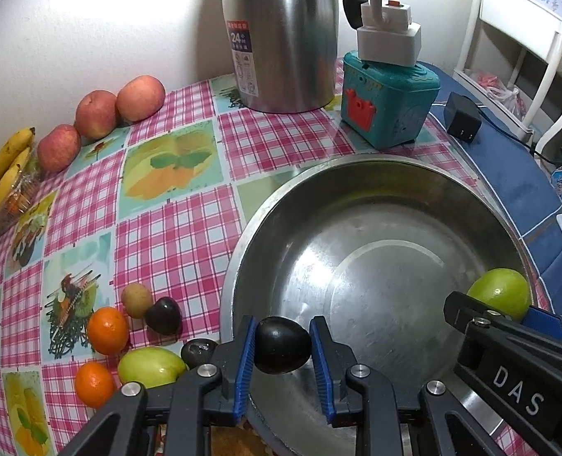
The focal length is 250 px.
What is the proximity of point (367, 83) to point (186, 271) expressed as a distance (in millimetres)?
224

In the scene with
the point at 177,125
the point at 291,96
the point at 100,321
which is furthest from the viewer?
the point at 177,125

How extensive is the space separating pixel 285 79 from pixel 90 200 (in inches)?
10.27

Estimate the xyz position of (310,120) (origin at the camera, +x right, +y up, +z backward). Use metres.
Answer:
(0.033, 0.125, -0.272)

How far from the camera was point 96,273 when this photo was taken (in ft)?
0.623

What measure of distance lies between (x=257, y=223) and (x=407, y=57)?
183 millimetres

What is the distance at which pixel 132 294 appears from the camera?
154 mm

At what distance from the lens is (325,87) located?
26.9 cm

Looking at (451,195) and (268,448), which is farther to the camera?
(451,195)

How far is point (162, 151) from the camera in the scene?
0.262m

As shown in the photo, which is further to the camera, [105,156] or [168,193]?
[105,156]

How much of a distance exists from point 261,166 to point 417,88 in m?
0.163

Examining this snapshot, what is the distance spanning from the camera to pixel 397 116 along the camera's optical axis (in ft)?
0.661

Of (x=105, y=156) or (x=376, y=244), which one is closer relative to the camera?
(x=376, y=244)

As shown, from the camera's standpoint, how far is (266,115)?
0.285 meters

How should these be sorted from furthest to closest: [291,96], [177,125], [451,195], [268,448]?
[177,125]
[291,96]
[451,195]
[268,448]

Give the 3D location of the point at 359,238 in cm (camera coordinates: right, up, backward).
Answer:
(6.1, -0.8, -19.1)

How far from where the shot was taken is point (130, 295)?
0.503 ft

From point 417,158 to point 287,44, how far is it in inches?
7.10

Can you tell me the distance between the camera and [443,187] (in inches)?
7.16

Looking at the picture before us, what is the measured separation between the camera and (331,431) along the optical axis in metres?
0.118

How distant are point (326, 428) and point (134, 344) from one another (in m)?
0.152

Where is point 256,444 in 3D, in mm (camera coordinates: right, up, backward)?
(-16, -138, -119)
